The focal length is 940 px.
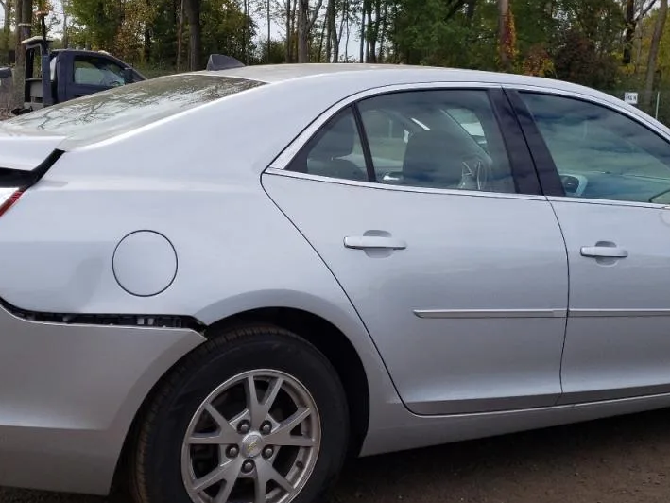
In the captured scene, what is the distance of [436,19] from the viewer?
3481cm

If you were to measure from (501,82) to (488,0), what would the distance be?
36826 mm

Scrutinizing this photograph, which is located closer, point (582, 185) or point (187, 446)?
point (187, 446)

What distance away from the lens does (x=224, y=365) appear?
2856mm

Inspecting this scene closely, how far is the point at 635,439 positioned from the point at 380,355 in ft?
5.64

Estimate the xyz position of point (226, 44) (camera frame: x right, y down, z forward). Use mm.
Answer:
(-5502, -10465, 47417)

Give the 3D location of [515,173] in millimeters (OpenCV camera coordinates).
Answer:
(688, -298, 3578)

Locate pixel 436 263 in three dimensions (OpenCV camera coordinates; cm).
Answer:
(34, 4, 321)

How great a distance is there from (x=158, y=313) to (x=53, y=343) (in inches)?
11.7

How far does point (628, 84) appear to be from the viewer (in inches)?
1609

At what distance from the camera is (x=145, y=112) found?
10.9 ft

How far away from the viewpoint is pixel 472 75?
3741mm

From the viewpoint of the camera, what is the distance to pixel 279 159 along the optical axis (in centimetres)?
310

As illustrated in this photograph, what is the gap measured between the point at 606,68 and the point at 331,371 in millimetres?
37768

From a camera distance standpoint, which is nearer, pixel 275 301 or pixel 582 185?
pixel 275 301

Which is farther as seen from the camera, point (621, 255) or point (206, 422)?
point (621, 255)

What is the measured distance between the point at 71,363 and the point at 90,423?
0.19 m

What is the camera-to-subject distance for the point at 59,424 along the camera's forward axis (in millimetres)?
2710

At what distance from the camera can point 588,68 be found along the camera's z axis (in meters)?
37.6

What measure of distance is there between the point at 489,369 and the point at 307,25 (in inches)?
1499

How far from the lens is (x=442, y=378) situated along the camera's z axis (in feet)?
10.9
